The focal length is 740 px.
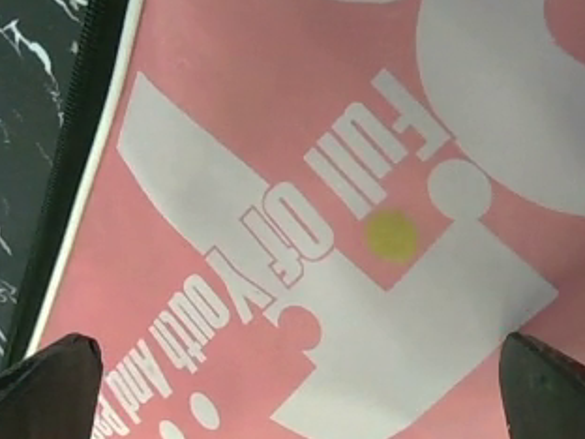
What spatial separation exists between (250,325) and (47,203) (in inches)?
3.93

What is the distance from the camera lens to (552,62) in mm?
127

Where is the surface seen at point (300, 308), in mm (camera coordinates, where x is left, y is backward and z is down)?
(-2, -185, 23)

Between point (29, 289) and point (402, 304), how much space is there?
0.603 feet

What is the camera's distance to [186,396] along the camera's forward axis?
0.229 metres

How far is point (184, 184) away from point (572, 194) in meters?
0.096

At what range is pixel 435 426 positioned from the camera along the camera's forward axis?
178mm

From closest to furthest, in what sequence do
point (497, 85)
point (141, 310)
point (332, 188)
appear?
point (497, 85) < point (332, 188) < point (141, 310)

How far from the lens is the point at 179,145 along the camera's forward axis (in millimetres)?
185

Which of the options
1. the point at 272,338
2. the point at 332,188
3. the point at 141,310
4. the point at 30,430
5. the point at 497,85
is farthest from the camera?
the point at 141,310

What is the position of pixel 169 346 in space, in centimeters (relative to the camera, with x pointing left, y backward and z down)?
(3.7, -22.3, 3.9)

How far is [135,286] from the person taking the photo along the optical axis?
0.220 m

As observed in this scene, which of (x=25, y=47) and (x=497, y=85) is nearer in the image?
(x=497, y=85)

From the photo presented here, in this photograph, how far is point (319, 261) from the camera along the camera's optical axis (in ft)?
0.573

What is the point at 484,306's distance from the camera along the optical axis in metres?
0.155

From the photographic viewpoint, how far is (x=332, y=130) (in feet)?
0.516

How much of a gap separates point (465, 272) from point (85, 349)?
7.9 centimetres

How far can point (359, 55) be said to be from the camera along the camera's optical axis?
14.6 cm

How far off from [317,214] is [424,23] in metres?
0.051

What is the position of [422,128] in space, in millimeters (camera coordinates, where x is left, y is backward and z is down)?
(-26, -146, -18)

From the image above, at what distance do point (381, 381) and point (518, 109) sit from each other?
79 millimetres

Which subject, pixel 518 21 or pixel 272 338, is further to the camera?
pixel 272 338

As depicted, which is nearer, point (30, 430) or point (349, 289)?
point (30, 430)
